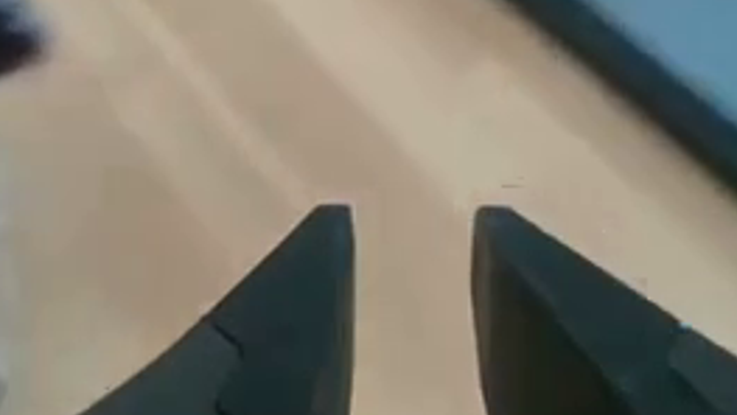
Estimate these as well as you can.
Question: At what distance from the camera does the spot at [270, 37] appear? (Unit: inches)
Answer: 17.3 in

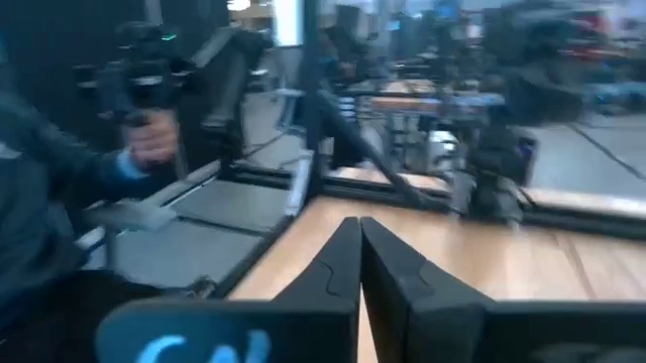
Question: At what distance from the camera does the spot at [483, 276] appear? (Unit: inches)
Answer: 20.9 in

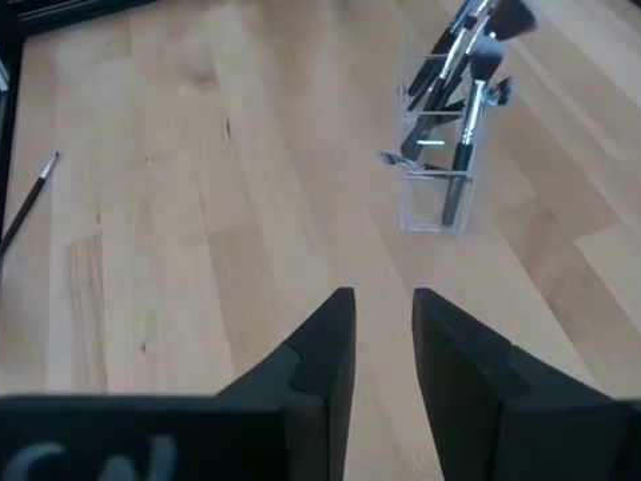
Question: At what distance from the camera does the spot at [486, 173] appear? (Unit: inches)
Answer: 14.9 in

